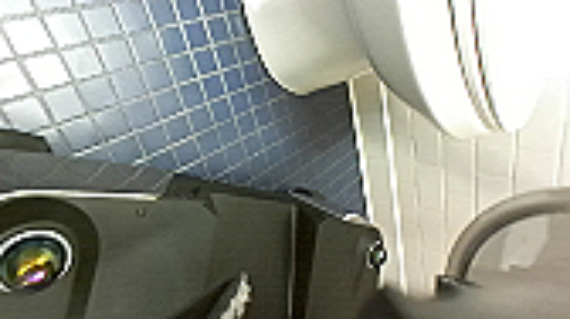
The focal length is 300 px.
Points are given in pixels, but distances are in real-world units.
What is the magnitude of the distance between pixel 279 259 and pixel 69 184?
315mm

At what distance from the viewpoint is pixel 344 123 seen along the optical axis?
0.941 m

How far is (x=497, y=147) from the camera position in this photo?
28.13 inches

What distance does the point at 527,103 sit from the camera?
47.3 centimetres

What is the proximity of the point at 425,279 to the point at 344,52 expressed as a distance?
867mm

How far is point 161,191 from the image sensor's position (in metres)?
0.337

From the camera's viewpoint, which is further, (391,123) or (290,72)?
(391,123)

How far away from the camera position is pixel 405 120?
0.861 m

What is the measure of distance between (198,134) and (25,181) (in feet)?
1.248

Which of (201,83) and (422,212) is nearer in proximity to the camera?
(201,83)

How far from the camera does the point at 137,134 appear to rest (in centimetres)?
54.5

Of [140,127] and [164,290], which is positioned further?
[140,127]

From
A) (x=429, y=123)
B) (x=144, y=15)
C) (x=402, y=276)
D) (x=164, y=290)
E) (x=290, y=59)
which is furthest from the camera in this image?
(x=402, y=276)

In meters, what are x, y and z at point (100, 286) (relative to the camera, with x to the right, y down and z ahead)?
(-0.166, 0.109, 0.278)

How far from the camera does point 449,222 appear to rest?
2.928ft

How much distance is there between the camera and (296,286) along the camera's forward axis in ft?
1.635

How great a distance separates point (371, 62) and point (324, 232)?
0.925 feet

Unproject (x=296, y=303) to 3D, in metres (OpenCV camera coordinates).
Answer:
(0.026, 0.221, 0.494)

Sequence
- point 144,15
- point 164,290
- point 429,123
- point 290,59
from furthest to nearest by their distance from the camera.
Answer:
1. point 429,123
2. point 290,59
3. point 144,15
4. point 164,290

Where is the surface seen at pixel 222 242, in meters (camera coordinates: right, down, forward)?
(-0.082, 0.104, 0.423)

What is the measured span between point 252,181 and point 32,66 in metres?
0.454

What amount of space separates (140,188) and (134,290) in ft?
0.340

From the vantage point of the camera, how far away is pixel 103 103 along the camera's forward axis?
1.649 ft
